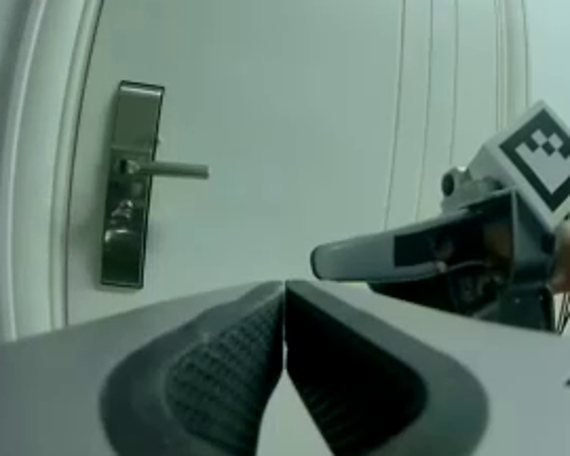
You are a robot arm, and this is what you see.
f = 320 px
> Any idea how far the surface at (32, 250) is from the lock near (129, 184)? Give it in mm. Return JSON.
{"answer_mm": 193}
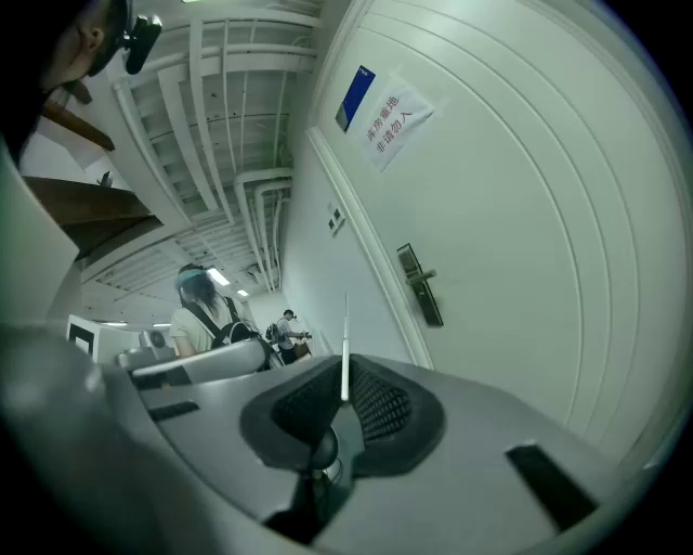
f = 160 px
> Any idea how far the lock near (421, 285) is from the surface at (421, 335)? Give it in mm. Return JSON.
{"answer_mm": 254}
